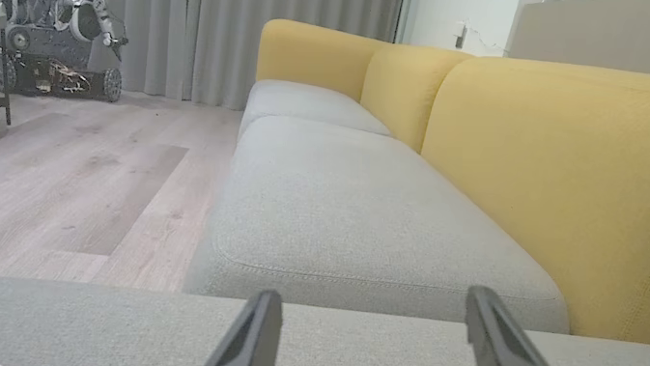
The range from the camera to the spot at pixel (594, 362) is 42 cm.
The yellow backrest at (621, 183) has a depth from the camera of 68 cm.
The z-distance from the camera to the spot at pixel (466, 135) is 130 cm.
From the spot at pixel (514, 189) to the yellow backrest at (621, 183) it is 31 cm.
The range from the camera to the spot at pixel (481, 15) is 214 cm.
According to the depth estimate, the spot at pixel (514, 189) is 98 cm from the camera.
